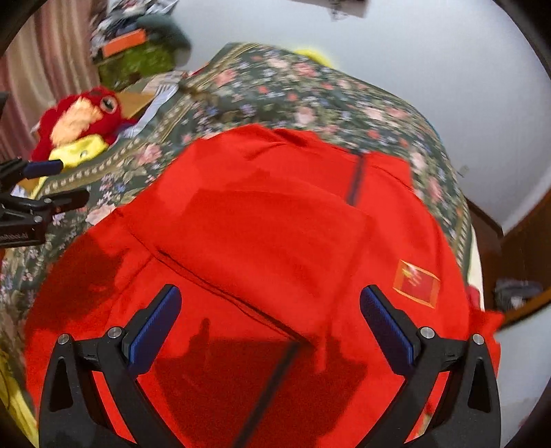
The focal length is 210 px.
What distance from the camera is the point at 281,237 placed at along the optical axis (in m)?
0.210

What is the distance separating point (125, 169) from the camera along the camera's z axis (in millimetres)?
317

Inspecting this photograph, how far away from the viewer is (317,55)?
0.902 metres

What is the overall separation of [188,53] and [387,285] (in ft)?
5.719

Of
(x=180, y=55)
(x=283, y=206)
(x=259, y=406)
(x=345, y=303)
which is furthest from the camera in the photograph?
(x=180, y=55)

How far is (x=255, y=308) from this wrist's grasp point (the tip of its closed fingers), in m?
0.059

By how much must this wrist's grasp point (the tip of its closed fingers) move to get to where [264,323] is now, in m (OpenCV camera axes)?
(-0.005, 0.046, 0.040)

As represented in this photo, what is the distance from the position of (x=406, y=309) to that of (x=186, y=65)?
1806 mm

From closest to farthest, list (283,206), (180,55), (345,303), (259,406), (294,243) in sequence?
(259,406) → (345,303) → (294,243) → (283,206) → (180,55)

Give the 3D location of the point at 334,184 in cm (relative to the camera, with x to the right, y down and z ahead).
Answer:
(7.9, -5.2, 24.5)

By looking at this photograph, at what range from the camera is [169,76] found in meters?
0.676

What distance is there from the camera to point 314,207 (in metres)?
0.229

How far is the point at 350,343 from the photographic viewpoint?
0.522ft

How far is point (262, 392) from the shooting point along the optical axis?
0.453 ft

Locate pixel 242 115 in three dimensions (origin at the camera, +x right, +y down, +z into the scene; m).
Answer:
(-0.054, -0.224, 0.381)

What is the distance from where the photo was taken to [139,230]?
0.228 meters

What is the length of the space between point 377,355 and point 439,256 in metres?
0.159

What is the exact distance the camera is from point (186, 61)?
1130mm

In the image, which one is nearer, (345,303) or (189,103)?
(345,303)

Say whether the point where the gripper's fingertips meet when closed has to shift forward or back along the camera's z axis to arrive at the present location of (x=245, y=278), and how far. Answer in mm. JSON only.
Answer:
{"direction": "forward", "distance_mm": 59}

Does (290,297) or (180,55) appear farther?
(180,55)

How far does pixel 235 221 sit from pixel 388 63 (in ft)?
4.157

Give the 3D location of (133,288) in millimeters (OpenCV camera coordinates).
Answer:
(-143, 64, 184)

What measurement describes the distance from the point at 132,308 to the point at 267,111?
40.2 centimetres

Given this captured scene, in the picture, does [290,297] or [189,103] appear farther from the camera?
[189,103]

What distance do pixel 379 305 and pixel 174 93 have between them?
517 millimetres

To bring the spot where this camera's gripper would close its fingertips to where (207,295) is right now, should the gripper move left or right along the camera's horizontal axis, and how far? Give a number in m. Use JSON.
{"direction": "left", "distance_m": 0.058}
